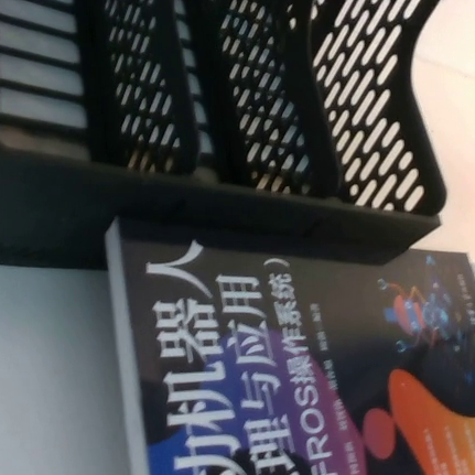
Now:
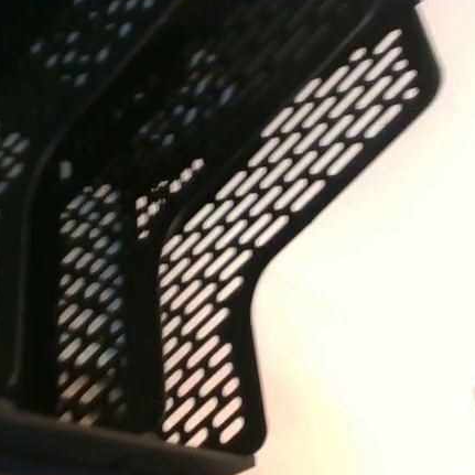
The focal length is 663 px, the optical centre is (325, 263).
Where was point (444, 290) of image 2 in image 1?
out of view
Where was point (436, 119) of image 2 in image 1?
out of view
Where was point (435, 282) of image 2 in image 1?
out of view
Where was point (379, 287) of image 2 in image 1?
out of view
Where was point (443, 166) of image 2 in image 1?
out of view
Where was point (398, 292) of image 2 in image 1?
out of view
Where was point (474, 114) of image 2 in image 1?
out of view
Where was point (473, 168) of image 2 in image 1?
out of view
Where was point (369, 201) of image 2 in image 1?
out of view
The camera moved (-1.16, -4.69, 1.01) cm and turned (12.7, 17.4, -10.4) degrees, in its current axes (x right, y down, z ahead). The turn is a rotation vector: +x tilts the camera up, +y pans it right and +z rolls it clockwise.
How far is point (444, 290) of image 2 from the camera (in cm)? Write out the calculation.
Same point in image 1: out of view, so can't triangulate
Estimated depth ~ 83.1 cm
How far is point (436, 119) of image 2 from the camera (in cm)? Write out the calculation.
Same point in image 1: out of view, so can't triangulate
Estimated depth ~ 67.1 cm
